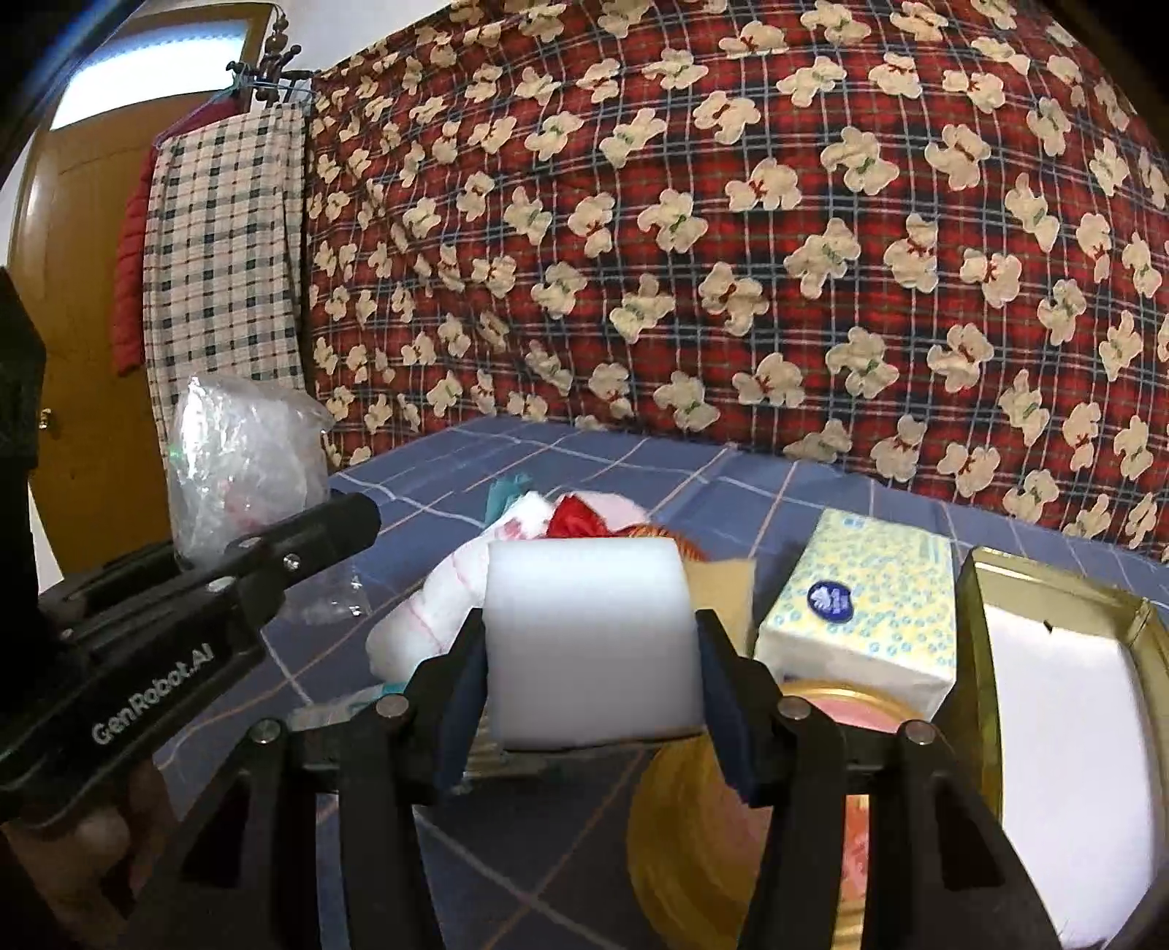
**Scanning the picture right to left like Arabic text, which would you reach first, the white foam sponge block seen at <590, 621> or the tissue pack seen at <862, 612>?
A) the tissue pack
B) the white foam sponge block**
A

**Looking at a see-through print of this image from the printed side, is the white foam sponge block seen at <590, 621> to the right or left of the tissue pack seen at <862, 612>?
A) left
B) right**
A

